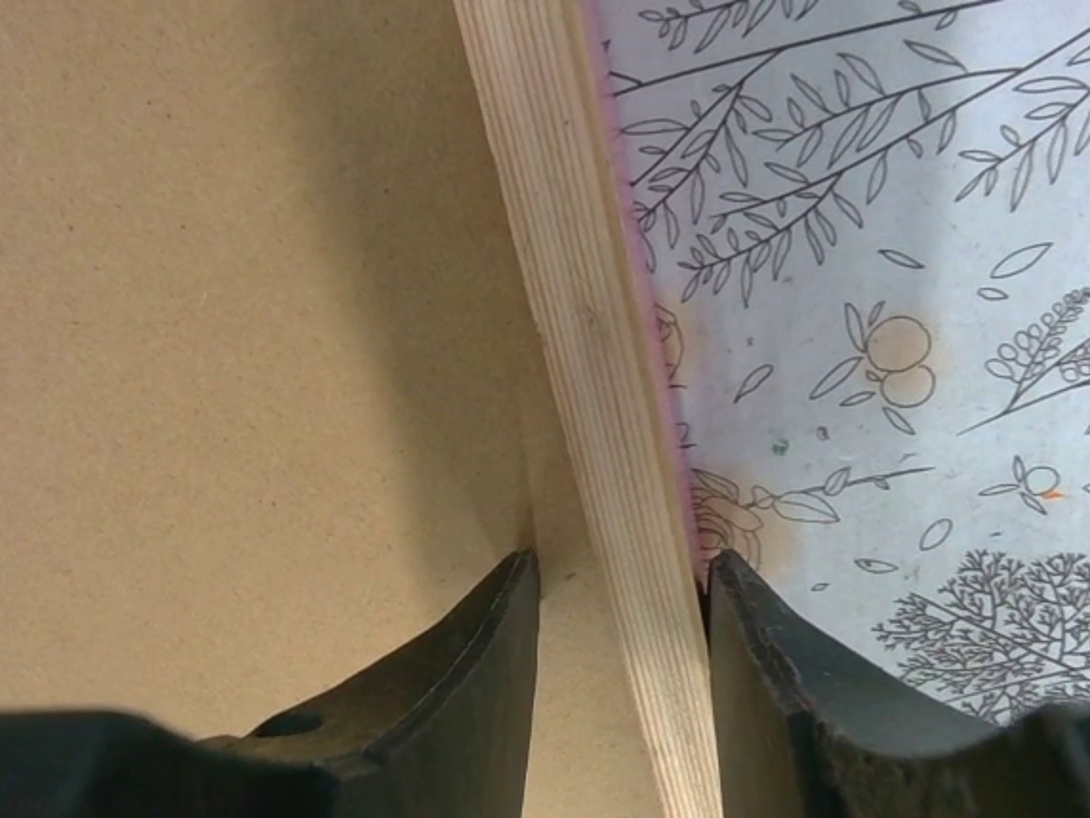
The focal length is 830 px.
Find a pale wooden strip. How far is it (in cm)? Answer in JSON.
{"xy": [530, 56], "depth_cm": 11.4}
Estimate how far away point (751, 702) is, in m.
0.089
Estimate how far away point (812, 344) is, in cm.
13.7
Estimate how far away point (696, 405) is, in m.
0.144
